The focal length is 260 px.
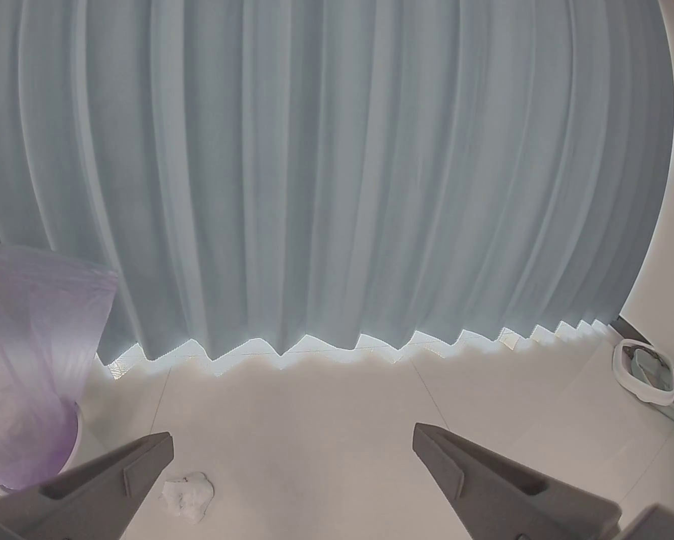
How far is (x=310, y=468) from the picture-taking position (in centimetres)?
46.2

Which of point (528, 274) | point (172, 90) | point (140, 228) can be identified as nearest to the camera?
point (172, 90)

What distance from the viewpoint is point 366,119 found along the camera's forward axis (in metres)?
0.52

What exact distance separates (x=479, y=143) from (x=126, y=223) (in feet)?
2.76

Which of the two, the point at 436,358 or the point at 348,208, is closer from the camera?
the point at 348,208

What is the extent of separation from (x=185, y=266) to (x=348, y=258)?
399mm

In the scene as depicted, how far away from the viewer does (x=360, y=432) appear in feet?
1.82

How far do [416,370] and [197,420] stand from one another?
638mm

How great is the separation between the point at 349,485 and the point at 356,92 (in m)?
0.81

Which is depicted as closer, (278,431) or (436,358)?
(278,431)

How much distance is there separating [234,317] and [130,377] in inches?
15.24

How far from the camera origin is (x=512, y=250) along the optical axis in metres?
0.73

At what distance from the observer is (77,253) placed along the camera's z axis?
0.47 metres

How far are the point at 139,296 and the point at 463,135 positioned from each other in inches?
34.80

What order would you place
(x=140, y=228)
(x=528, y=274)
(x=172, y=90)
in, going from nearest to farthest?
(x=172, y=90) → (x=140, y=228) → (x=528, y=274)

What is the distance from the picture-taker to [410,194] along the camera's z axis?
614mm

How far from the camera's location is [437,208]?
0.62 metres

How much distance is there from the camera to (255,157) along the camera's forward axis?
0.55m

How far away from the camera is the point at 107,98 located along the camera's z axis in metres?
0.37

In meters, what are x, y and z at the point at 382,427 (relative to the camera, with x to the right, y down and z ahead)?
(0.121, 0.376, 0.570)

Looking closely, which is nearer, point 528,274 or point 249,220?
point 249,220

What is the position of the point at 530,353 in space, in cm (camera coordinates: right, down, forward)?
(72.8, 27.7, 83.4)

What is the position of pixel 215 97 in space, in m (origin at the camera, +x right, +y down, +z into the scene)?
(-0.231, -0.360, 0.453)
